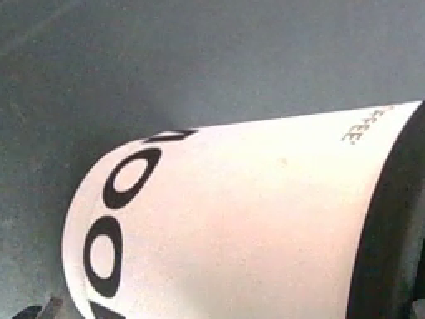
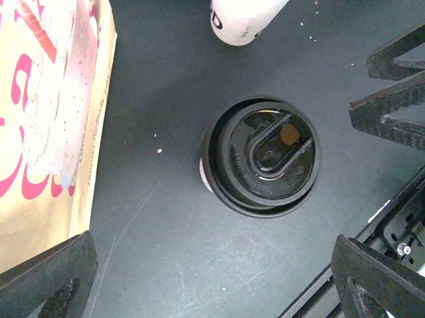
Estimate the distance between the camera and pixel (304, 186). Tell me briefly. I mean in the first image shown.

Pixel (304, 186) appears at a camera distance of 0.119 meters.

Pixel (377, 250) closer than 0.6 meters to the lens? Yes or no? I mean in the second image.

Yes.

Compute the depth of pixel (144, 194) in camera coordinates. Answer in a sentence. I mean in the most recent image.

From where the picture was taken, pixel (144, 194) is about 0.272 meters away.

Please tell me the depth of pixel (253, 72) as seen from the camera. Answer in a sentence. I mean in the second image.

Relative to the camera, pixel (253, 72) sits at a depth of 0.314 meters.

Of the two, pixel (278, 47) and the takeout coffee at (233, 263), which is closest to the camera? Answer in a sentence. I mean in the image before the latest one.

Of pixel (278, 47) and the takeout coffee at (233, 263), the one in front from the camera's view is the takeout coffee at (233, 263).

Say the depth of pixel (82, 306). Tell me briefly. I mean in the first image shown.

Looking through the camera, pixel (82, 306) is about 0.178 meters away.

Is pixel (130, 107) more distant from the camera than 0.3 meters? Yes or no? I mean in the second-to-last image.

No.

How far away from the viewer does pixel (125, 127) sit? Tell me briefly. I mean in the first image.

Pixel (125, 127) is at a depth of 0.193 meters.

